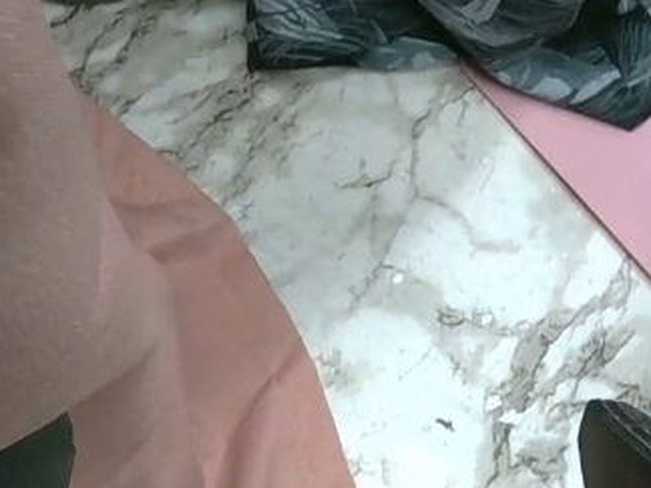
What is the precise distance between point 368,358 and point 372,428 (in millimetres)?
29

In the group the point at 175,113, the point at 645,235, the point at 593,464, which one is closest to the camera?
the point at 593,464

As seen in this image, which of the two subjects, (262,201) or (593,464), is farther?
(262,201)

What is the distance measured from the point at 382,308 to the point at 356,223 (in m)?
0.038

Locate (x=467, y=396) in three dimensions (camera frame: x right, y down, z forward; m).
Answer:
(0.061, 0.065, 0.364)

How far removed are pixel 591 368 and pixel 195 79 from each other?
218 mm

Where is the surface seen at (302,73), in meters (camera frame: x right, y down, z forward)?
(-0.010, -0.075, 0.394)

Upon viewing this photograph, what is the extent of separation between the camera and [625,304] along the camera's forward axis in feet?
1.361

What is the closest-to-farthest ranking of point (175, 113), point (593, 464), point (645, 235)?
point (593, 464) → point (175, 113) → point (645, 235)

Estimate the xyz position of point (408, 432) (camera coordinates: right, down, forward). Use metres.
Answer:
(0.034, 0.077, 0.349)

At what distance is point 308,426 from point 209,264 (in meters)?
0.073

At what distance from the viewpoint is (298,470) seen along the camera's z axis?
0.321m

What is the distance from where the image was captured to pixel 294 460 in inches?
12.65

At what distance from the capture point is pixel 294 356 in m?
0.339

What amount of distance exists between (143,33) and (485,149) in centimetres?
16.4

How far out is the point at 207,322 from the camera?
0.330 meters

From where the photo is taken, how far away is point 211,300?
0.334 m

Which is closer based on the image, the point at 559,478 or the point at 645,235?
the point at 559,478

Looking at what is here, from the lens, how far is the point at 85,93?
1.156 ft

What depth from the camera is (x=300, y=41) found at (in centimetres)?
36.5

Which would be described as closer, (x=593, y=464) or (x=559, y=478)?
(x=593, y=464)

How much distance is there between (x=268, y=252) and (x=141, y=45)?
0.100m

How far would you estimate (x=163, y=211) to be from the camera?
1.110 feet
